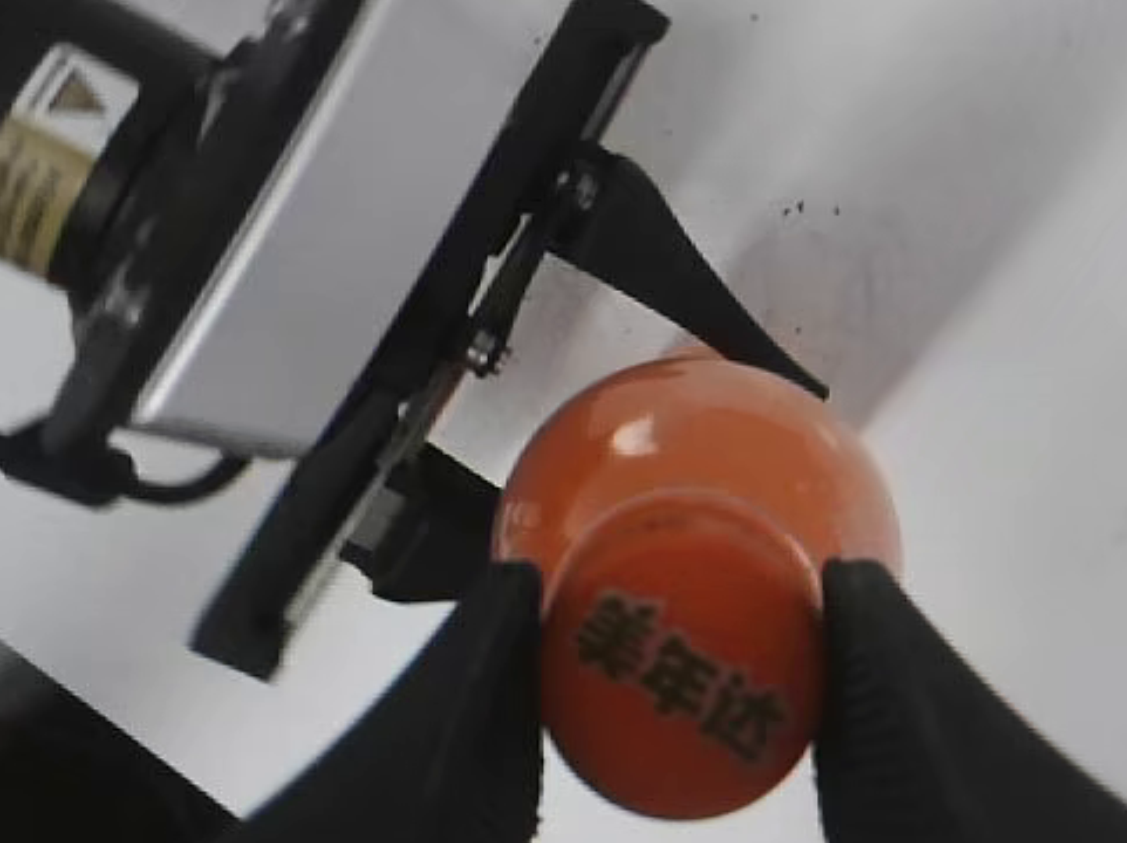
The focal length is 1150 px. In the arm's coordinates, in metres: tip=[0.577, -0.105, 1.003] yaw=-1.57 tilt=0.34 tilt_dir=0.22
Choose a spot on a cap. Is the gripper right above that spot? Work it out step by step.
Cap: at (680, 701)
Where the gripper would land: (685, 658)
Error right in the image ≈ 0.000 m
Error up in the image ≈ -0.002 m
Image right, in the arm's axes = (cos(yaw), sin(yaw)) = (cos(-1.57), sin(-1.57)) = (0.001, -1.000)
Image up, in the arm's axes = (-sin(yaw), cos(yaw)) = (1.000, 0.001)
Move = error right · image right + error up · image up = 0.000 · (0.001, -1.000) + (-0.002) · (1.000, 0.001) = (-0.002, 0.000) m
New position = tip + move = (0.577, -0.105) + (-0.002, 0.000) = (0.575, -0.105) m
Distance to move = √((-0.002)² + 0.000²) = 0.002 m
Lined up (within 0.02 m)? 0.002 < 0.02, so yes
